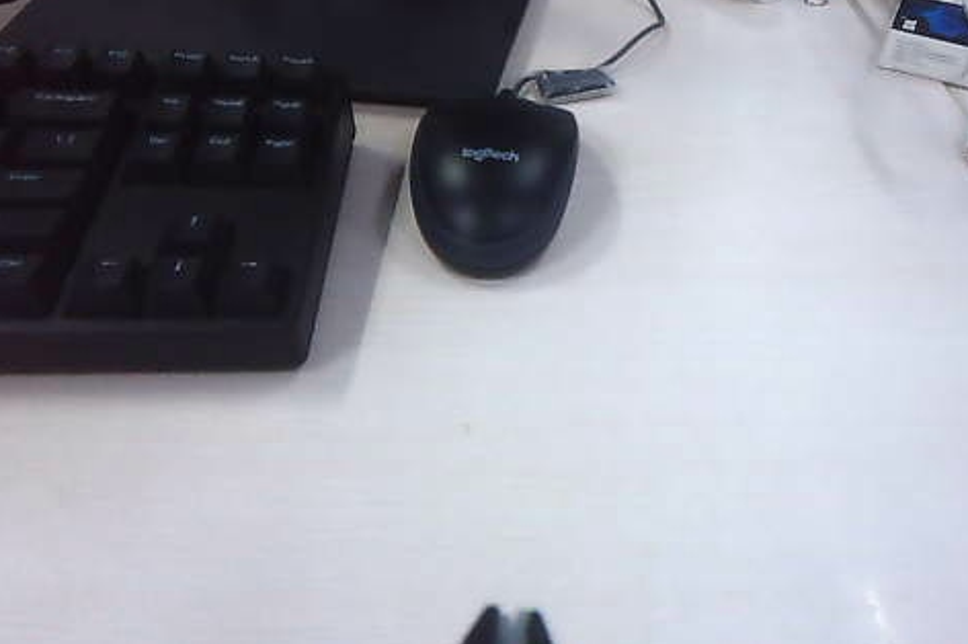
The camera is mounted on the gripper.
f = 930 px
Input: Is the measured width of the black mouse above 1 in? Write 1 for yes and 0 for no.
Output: 1
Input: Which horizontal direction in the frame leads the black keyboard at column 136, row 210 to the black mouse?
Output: right
